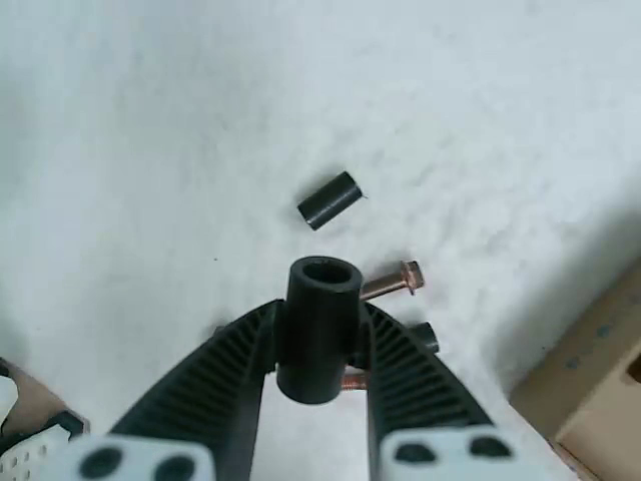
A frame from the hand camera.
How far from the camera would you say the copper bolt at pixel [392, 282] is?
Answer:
248mm
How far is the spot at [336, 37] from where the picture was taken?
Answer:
252mm
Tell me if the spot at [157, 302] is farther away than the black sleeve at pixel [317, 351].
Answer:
yes
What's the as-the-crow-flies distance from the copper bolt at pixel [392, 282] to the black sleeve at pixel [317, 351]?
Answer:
132mm
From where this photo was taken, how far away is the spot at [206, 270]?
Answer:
262mm
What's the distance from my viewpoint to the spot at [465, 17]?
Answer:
248mm
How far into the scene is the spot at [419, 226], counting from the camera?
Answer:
255mm
